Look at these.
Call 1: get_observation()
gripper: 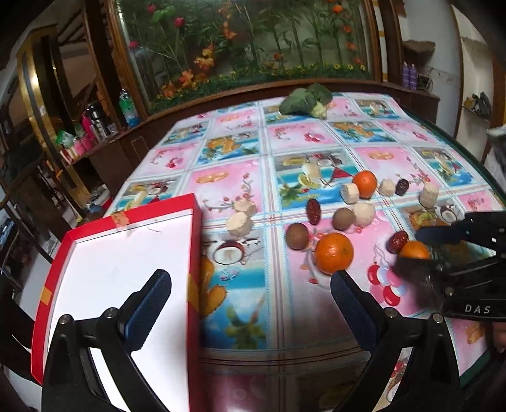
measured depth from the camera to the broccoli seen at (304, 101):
0.405 m
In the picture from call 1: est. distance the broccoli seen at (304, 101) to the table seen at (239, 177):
0.291 m
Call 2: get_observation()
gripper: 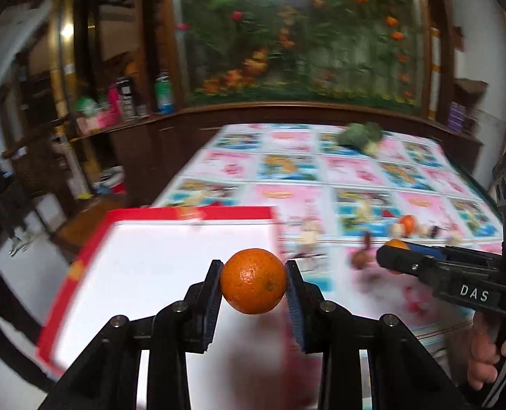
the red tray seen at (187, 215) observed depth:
0.300 m
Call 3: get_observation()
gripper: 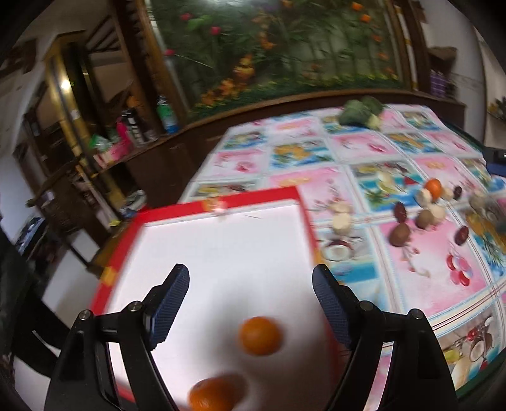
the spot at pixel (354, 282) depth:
0.158 m
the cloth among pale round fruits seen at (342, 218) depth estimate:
0.204 m
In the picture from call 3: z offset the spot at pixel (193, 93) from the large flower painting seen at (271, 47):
0.286 m
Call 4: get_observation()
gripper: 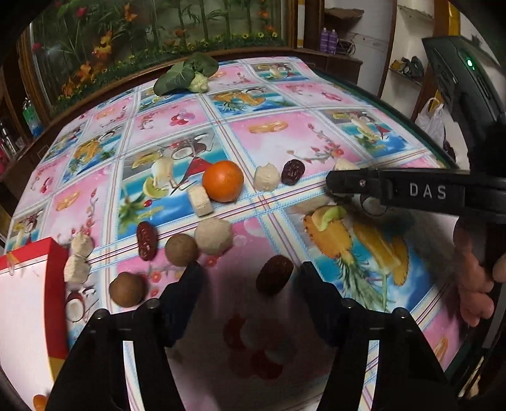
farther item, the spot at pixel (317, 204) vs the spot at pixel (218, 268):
the spot at pixel (317, 204)
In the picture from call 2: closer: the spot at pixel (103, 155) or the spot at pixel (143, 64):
the spot at pixel (143, 64)
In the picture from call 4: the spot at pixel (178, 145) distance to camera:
0.212 m
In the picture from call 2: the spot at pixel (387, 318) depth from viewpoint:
0.063 m
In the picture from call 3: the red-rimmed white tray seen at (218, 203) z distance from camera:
0.264 m
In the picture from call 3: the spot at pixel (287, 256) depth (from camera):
0.199 m
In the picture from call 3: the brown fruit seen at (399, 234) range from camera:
0.157 m
